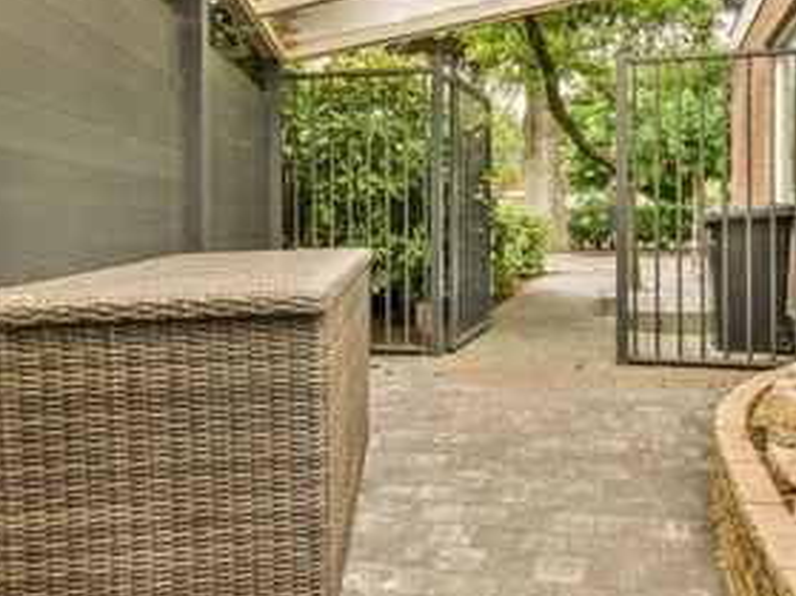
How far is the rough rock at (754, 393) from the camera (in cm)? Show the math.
Edges: (714, 429), (788, 367)
Physical size ≈ 38.0 cm
Size in the image = √((788 - 714)² + (429 - 367)²) = 97 px
Focal length ≈ 760 px
Depth = focal length × physical size / size in the image = 760 × 38.0 / 97 = 297.7 cm
